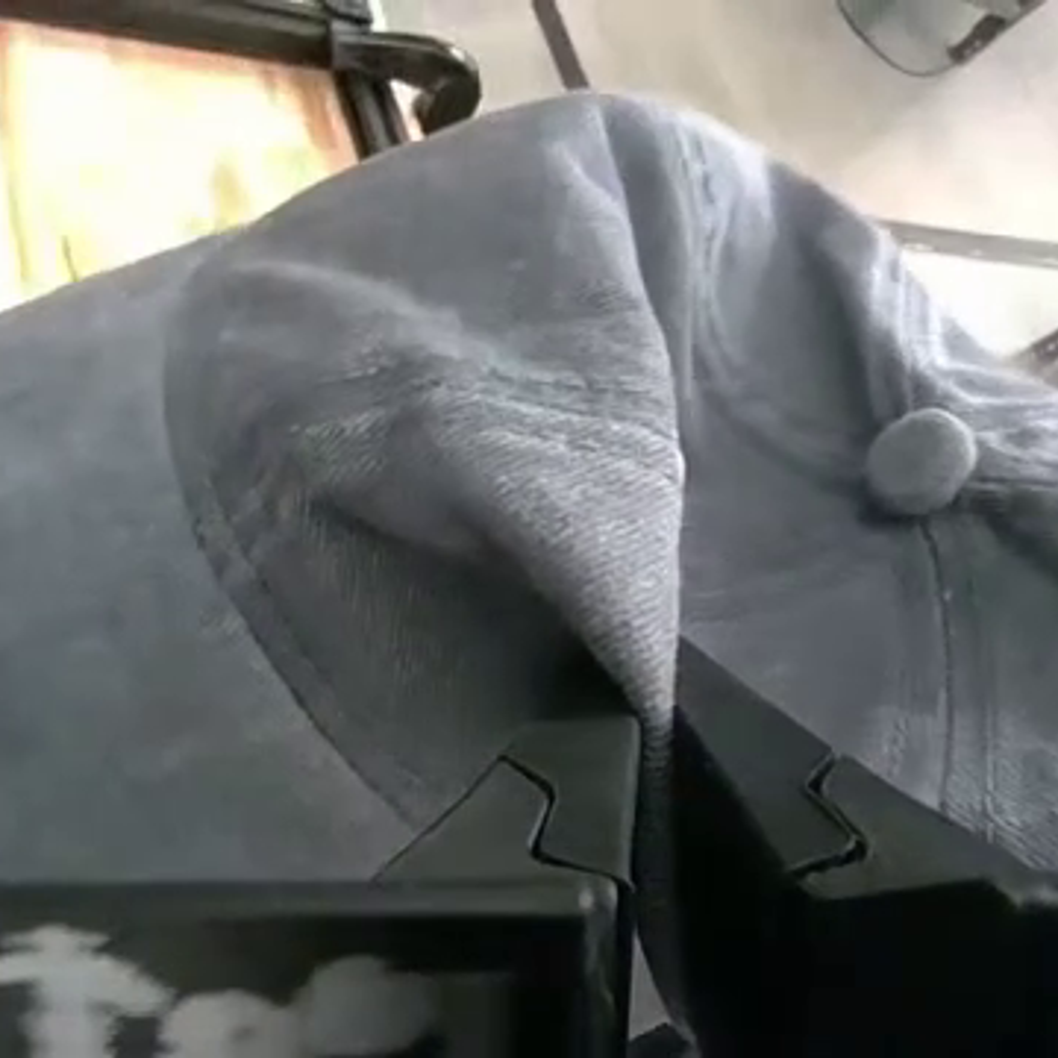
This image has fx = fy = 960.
> depth from camera for the top button
Use metres.
Around 0.128 m
> In the real world, how wide is the top button? Use metres.
Around 0.014 m
